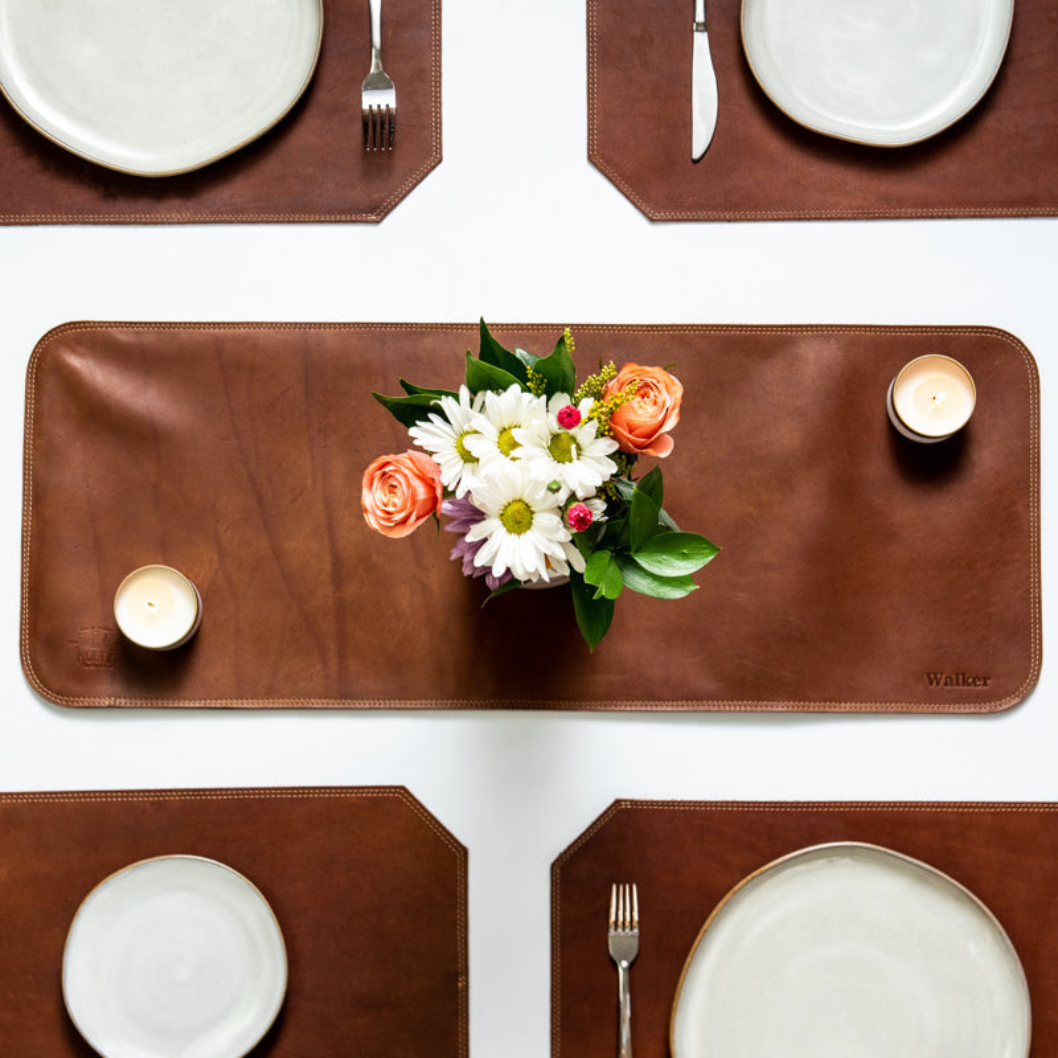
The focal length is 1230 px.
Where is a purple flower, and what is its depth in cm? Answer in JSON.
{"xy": [466, 548], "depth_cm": 80.2}
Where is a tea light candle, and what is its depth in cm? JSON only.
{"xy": [931, 398], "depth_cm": 92.0}
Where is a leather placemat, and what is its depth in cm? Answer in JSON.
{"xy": [418, 632], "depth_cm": 93.6}
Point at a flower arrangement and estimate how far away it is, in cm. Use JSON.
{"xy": [544, 476], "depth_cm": 73.6}
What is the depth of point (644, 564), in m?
0.792
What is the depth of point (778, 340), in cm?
94.0
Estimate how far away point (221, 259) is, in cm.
95.1
